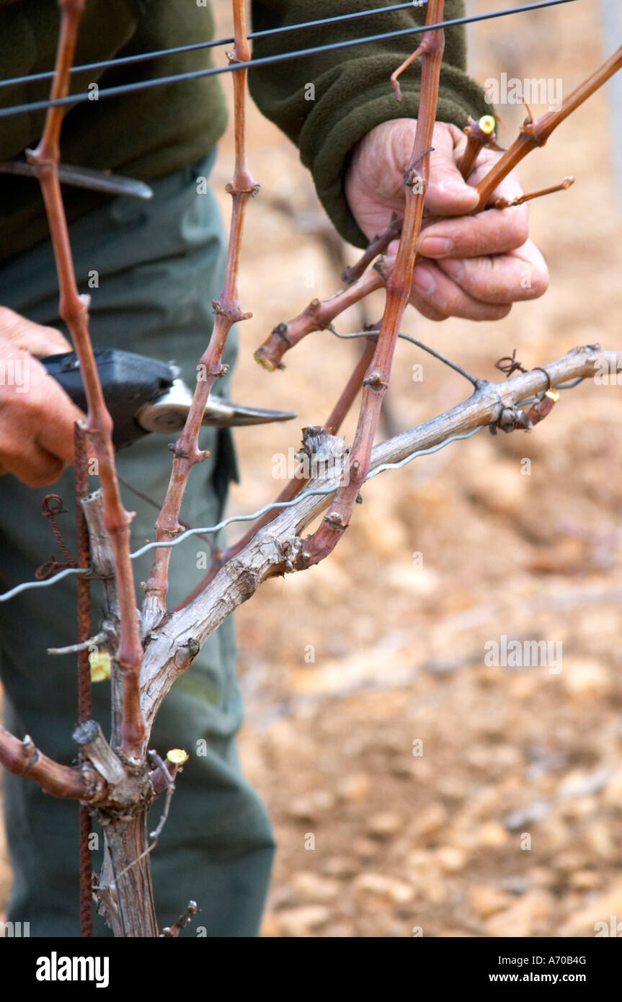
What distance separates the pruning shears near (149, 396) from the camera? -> The distance from the camera to the pruning shears near (149, 396) is 77.8 cm.
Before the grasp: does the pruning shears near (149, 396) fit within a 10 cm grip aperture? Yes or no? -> Yes
